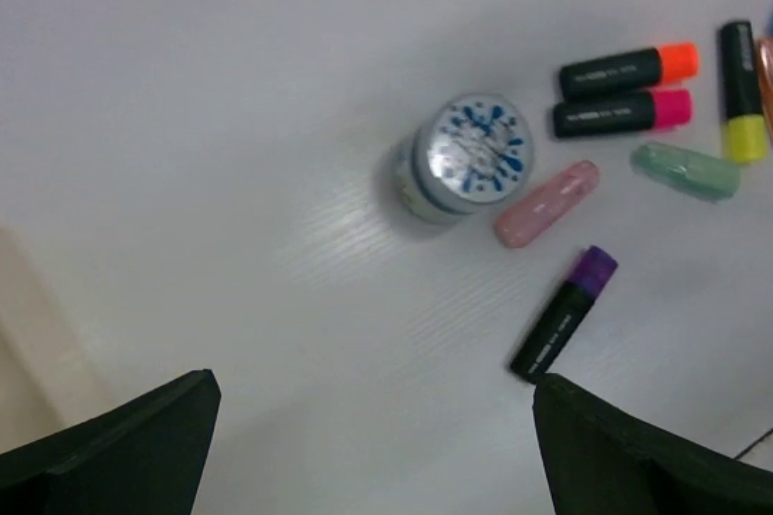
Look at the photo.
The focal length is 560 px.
### remaining end effector advance to the purple-capped black highlighter?
(A) 10.7 cm
(B) 16.3 cm
B

### remaining end effector advance to the pink stub near x=549, y=202?
(A) 6.2 cm
(B) 14.4 cm
(C) 9.4 cm
(D) 21.9 cm
D

### How far does the purple-capped black highlighter sit to either side of the jaws?
(A) 12.4 cm right
(B) 12.4 cm left
A

